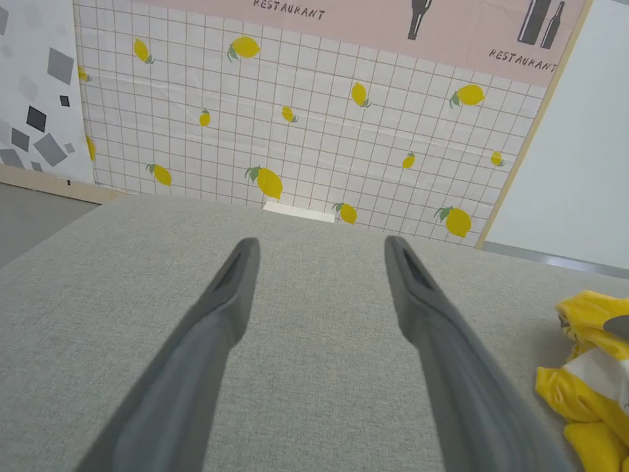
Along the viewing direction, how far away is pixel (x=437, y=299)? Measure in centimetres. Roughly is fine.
About 8 cm.
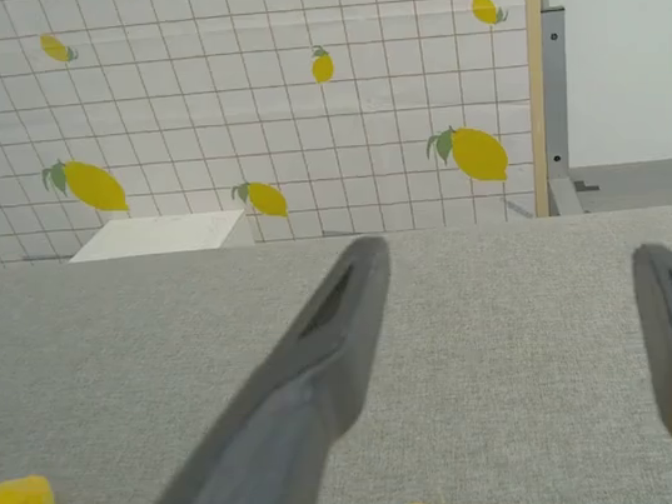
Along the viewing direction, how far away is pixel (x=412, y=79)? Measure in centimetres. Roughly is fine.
About 84 cm.
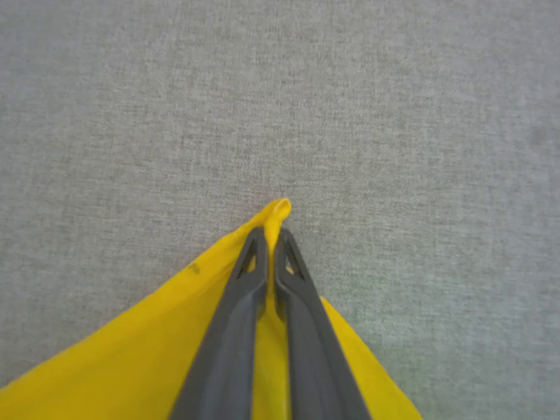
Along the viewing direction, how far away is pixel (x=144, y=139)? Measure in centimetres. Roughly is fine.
About 11 cm.
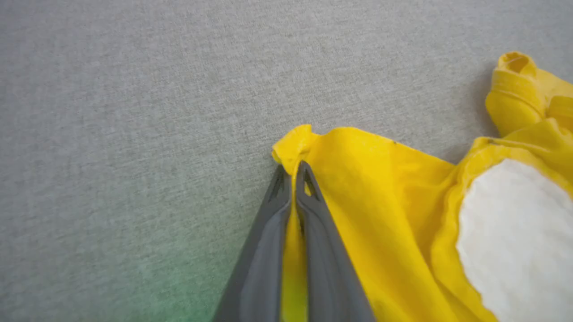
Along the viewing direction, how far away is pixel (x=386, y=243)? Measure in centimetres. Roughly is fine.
About 8 cm.
